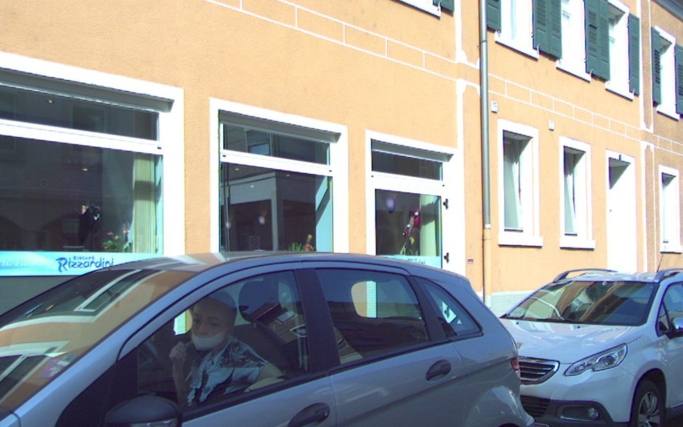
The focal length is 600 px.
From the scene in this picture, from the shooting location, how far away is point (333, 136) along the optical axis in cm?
771

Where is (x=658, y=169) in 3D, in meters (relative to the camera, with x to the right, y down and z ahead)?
(7.30, -0.94, 14.95)

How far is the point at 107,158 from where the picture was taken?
23.3 ft

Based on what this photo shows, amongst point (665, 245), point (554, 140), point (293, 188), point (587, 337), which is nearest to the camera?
point (587, 337)

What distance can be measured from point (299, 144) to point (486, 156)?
2892mm

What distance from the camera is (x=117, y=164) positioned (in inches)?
270

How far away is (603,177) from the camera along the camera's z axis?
42.0 ft

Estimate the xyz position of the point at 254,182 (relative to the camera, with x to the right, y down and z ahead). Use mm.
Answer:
(-1836, -626, 12486)

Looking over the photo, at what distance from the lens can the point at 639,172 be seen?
1416 cm

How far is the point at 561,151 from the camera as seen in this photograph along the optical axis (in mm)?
11667

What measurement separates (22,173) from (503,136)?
7972mm

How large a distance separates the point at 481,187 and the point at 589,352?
479cm

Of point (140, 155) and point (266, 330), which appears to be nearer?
point (266, 330)

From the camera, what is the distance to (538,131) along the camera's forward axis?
36.4ft

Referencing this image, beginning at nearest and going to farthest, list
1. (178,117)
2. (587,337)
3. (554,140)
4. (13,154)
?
(587,337) < (178,117) < (13,154) < (554,140)

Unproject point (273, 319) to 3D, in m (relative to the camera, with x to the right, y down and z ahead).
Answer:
(-0.48, 0.71, 4.13)

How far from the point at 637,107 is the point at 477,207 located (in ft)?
22.3

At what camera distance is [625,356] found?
5.10 metres

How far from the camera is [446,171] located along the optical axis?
932 cm

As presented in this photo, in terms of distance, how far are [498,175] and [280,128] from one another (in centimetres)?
443

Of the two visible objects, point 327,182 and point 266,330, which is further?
point 327,182

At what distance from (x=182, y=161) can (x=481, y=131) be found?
5.36 meters

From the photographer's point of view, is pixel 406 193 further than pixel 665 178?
No
